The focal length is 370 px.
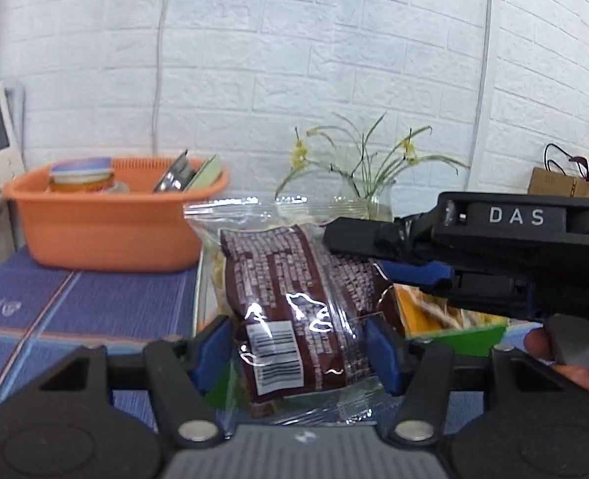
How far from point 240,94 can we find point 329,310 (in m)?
0.568

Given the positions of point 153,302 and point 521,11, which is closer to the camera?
point 153,302

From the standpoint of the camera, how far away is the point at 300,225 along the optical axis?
16.7 centimetres

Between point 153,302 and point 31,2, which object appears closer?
point 153,302

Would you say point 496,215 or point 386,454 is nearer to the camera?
point 386,454

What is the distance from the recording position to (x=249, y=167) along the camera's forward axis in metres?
0.677

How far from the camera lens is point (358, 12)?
0.594m

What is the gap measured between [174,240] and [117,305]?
0.108m

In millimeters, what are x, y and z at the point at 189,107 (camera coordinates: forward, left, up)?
(618, 190, 235)

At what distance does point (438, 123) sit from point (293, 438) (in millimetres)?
760

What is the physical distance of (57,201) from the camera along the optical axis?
0.369 metres

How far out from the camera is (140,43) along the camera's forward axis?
555 mm

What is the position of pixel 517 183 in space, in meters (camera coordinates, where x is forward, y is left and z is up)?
(0.783, -0.547, 0.136)

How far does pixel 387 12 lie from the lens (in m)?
0.599

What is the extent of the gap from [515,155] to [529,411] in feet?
2.883

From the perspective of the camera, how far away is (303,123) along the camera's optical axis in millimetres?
662

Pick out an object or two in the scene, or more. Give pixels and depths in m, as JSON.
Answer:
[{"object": "orange basin", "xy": [108, 226], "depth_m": 0.409}, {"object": "dark brown snack packet", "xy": [291, 300], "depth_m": 0.147}, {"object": "blue striped cloth", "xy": [24, 325], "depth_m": 0.316}]

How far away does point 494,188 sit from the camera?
0.776 m
